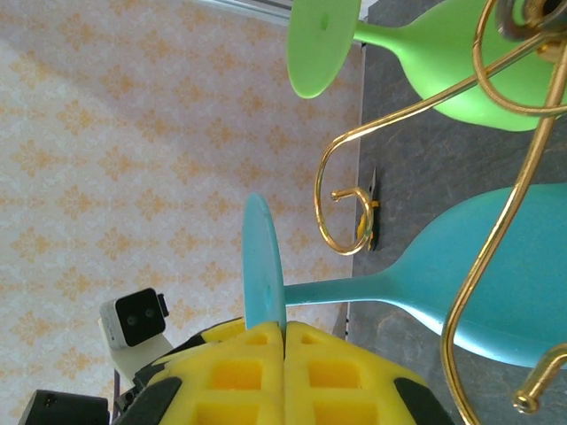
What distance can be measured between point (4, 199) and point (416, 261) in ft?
2.140

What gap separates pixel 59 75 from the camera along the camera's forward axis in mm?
565

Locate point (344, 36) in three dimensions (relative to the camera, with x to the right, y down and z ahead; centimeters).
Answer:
(2.6, -7.7, 15.4)

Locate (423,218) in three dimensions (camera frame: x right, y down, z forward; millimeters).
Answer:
(221, 14, 559)

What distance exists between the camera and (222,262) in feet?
2.307

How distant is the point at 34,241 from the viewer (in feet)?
1.869

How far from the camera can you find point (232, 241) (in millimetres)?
708

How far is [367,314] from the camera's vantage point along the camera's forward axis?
69.1 centimetres

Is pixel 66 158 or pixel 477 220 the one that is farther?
pixel 66 158

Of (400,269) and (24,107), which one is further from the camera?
(24,107)

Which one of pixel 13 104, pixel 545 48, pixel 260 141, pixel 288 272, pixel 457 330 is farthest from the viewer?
pixel 288 272

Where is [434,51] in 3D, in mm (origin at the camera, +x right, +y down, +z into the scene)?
(80, -86, 186)

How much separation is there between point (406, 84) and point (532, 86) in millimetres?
439

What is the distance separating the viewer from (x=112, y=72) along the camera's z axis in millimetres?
596

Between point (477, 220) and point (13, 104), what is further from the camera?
point (13, 104)

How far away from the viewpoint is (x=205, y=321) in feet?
2.294

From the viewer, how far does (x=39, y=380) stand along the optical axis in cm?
58.9

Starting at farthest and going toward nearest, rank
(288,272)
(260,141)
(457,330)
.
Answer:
(288,272) > (260,141) > (457,330)

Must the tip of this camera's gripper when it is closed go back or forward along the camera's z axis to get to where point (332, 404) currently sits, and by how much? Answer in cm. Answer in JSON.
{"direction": "back", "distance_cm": 3.5}

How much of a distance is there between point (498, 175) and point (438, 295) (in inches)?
15.36

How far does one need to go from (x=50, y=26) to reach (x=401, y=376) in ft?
2.344

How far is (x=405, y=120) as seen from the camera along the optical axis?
60.0 centimetres

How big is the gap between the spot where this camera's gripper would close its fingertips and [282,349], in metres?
0.019

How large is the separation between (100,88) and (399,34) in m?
0.568

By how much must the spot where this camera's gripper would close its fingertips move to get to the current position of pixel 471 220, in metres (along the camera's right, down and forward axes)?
(0.072, -0.031, 0.042)

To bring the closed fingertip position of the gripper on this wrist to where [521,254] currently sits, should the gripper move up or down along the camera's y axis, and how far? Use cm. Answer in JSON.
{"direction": "up", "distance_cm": 1.9}

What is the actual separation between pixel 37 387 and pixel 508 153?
2.677 feet
